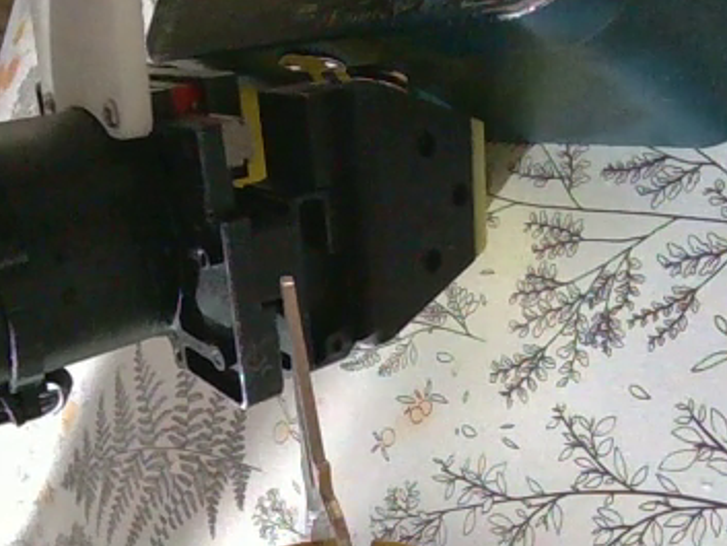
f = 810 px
The z-distance from the camera to the surface at (608, 237) is 205 millimeters.
The z-distance from the camera to the surface at (93, 287) is 162 millimeters.
The range from the camera to the surface at (684, 260) is 188 millimeters.
As the crow flies, the surface at (93, 287) to the surface at (577, 60) is 104 millimeters.
